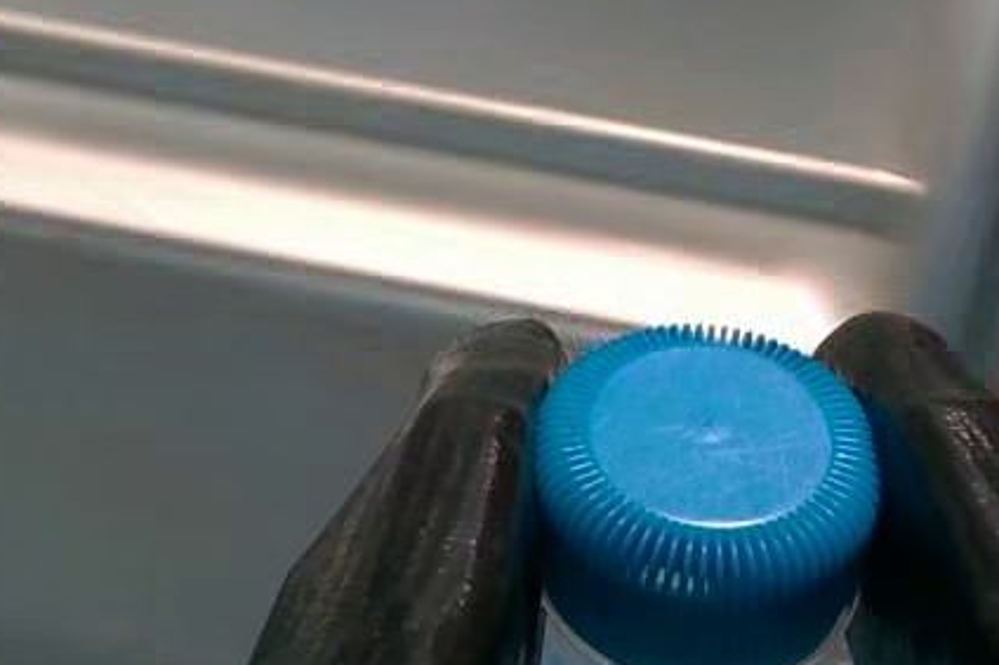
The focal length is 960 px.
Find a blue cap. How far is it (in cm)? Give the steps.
Pixel: (705, 461)
Opposite edges: (543, 507), (875, 507)
Apparent span = 875 - 543 = 332 px
Real span ≈ 2.6 cm
Depth = focal length × real span / apparent span = 960 × 2.6 / 332 = 7.5 cm
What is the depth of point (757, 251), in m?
0.239
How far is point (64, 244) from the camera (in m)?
0.263
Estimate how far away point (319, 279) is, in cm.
23.6
